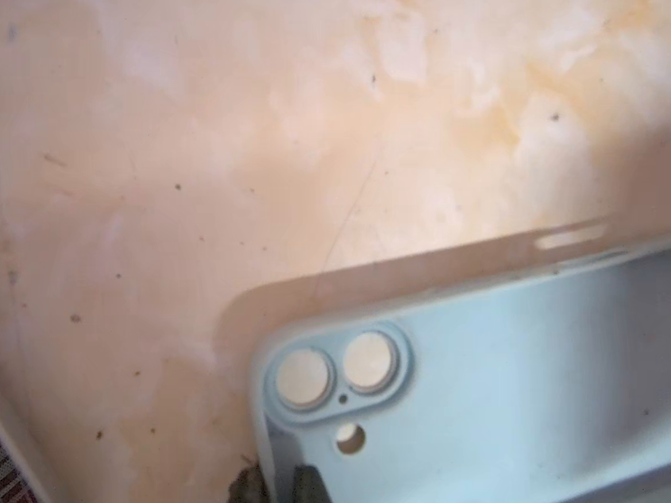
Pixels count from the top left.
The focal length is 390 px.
Camera distance of the spot at (475, 298)? Reply in plain English.
It's about 11.1 cm away.
Camera distance of the spot at (151, 0)? Reply in plain English.
It's about 8.6 cm away.
Camera distance of the spot at (141, 317)? Reply in plain English.
It's about 8.5 cm away.
Camera distance of the spot at (141, 196)? Reply in plain English.
It's about 8.5 cm away.
Camera distance of the spot at (448, 234)? Reply in plain English.
It's about 11.0 cm away.
